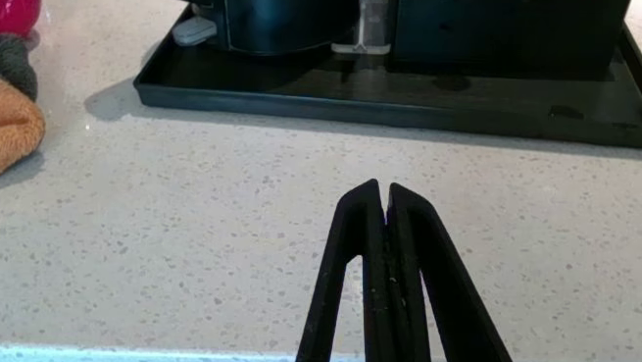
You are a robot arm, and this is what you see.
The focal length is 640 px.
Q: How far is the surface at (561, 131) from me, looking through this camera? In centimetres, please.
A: About 41.6 cm from the camera.
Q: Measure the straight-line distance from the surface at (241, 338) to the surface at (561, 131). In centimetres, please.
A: About 25.3 cm.
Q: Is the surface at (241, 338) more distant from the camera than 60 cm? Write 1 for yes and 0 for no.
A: 0
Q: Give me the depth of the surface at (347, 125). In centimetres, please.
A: Estimated at 43.7 cm.
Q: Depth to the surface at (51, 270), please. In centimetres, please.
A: 32.4 cm or so.
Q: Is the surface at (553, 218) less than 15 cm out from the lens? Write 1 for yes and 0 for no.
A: 0
